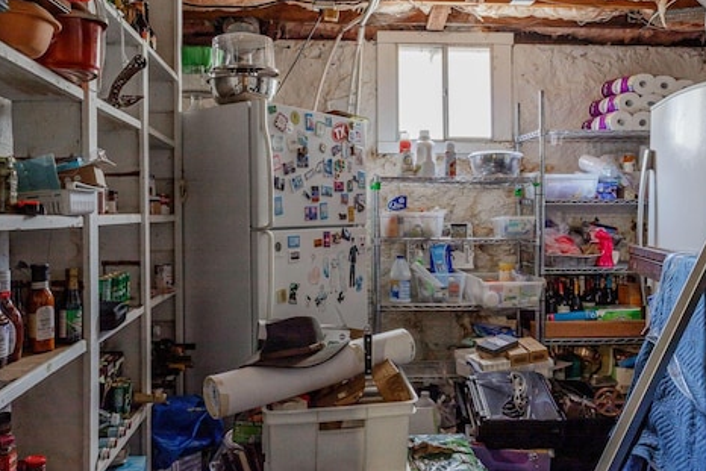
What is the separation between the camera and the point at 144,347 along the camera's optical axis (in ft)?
7.84

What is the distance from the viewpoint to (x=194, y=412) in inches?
108

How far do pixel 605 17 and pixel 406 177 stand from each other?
1699mm

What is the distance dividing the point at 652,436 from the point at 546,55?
2686 millimetres

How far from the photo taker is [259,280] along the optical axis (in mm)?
2666

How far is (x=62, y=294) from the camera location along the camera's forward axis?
167cm

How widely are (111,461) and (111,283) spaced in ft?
1.93

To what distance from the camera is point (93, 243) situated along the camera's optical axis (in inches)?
67.4

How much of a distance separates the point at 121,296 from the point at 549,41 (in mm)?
3289

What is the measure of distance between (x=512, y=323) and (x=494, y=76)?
5.48 ft

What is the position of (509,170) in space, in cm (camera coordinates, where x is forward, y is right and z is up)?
(366, 98, 41)

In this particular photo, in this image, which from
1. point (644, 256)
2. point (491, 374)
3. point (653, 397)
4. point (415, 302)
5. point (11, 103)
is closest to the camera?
point (11, 103)

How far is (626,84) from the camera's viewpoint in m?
3.68

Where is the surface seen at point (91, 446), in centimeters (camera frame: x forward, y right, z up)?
(169, -74, -59)

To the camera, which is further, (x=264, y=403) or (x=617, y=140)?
(x=617, y=140)

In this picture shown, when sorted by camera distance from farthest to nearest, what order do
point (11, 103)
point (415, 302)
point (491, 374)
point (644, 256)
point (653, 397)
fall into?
point (415, 302)
point (491, 374)
point (644, 256)
point (653, 397)
point (11, 103)

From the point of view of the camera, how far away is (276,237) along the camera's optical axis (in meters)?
2.69

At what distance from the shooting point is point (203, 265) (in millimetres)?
2879

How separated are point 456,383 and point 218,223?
1604 millimetres

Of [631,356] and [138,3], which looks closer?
[138,3]

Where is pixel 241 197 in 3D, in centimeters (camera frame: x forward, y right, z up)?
(270, -51, 17)

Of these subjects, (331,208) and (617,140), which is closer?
(331,208)

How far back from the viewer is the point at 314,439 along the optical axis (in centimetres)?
179
